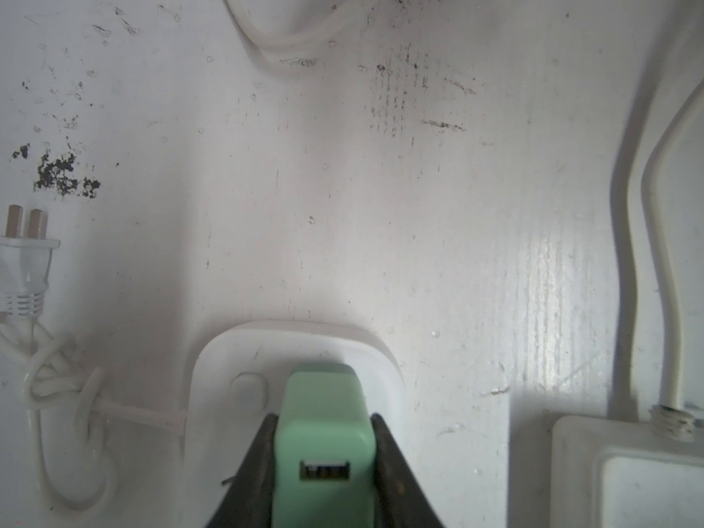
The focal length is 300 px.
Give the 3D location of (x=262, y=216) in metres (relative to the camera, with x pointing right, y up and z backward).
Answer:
(-0.050, 0.025, -0.161)

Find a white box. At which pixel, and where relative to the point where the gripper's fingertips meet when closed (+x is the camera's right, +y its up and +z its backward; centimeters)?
(650, 476), offset (11.8, -2.3, -2.6)

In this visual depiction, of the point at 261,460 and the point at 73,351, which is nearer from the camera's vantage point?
the point at 261,460

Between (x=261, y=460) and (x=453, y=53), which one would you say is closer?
(x=261, y=460)

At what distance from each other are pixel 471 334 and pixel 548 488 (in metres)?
0.07

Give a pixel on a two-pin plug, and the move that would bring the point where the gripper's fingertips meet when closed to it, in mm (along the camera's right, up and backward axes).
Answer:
(23, 256), offset (-196, 53, -72)

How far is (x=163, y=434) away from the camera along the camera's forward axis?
160 mm

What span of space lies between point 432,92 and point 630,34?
0.311ft

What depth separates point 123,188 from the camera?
0.17 m

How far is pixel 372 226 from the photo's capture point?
15.9 centimetres

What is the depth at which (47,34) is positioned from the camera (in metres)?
0.17

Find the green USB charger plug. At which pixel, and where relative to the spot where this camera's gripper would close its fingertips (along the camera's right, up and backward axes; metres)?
(325, 438), offset (0.004, 0.008, 0.021)

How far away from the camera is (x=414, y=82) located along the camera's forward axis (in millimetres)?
159

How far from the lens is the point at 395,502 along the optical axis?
6.5cm

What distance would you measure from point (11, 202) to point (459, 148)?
0.27 m

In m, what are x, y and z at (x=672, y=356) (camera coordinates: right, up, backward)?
(0.135, -0.036, -0.142)

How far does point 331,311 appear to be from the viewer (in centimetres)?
15.8

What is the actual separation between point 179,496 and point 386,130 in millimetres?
220

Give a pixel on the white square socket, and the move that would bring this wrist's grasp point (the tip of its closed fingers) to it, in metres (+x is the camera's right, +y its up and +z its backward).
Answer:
[221, 366], offset (-0.046, 0.007, -0.030)

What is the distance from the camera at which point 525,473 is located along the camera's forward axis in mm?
153
